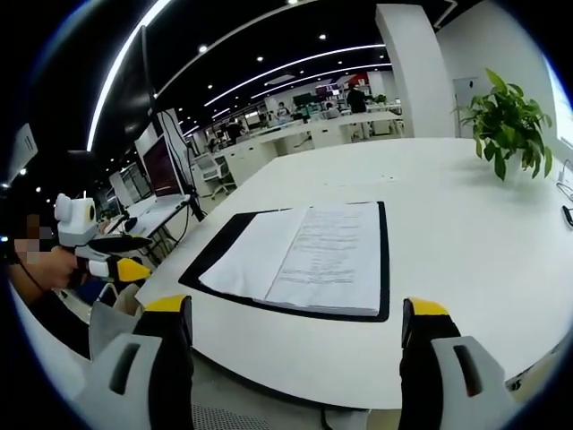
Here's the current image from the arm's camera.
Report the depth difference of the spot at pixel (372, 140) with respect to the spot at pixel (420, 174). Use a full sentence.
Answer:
The range offset of the spot at pixel (372, 140) beyond the spot at pixel (420, 174) is 3.35 meters.
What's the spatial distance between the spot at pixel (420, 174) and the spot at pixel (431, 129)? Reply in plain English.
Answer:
Straight-line distance, the spot at pixel (420, 174) to the spot at pixel (431, 129): 2.35 meters.
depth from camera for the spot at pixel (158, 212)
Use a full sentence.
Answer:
The depth of the spot at pixel (158, 212) is 0.59 meters.
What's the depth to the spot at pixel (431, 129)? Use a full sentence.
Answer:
The spot at pixel (431, 129) appears at a camera distance of 1.92 meters.
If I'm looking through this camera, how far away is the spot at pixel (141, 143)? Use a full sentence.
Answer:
From where the picture was taken, the spot at pixel (141, 143) is about 3.32 meters away.
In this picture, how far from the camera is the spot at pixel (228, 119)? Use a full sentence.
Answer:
The estimated depth of the spot at pixel (228, 119) from the camera is 5.37 meters.
